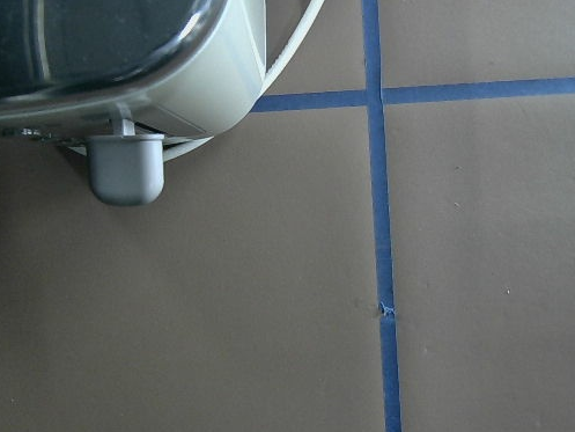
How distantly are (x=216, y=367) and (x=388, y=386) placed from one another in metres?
0.109

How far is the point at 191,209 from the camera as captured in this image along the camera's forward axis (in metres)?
0.337

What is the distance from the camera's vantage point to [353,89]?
1.083 ft

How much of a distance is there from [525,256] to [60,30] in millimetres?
291

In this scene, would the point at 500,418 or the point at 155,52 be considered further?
the point at 500,418

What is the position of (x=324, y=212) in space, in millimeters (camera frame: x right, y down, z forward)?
(23, -2, 335)

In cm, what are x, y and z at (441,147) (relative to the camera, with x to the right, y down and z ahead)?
(9.6, -4.3, 33.1)

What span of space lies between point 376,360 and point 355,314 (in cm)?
3.2

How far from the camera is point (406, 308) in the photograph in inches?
13.29

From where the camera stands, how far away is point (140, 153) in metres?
0.198

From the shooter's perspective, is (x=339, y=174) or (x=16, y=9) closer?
(x=16, y=9)

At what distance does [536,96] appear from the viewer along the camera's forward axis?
1.076 ft

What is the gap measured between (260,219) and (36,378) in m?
0.172

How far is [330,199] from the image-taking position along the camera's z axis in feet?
1.098

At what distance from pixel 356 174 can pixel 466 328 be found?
0.120m

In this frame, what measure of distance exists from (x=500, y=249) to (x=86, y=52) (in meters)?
0.272

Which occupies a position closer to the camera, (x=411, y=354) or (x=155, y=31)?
(x=155, y=31)

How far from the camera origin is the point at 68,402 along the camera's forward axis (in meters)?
0.345

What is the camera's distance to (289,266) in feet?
1.107

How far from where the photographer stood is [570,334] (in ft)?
1.103

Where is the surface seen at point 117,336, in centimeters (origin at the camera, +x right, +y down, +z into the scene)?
(-10.6, 7.5, 34.2)
